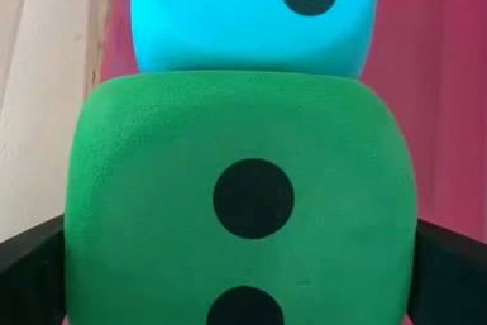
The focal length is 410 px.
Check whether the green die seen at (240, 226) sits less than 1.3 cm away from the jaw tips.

No

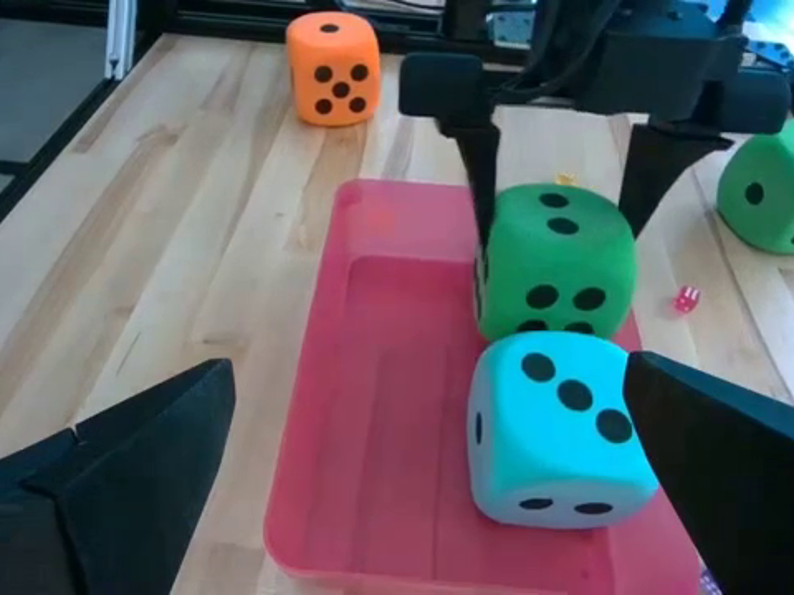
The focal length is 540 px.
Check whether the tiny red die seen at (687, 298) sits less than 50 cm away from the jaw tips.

Yes

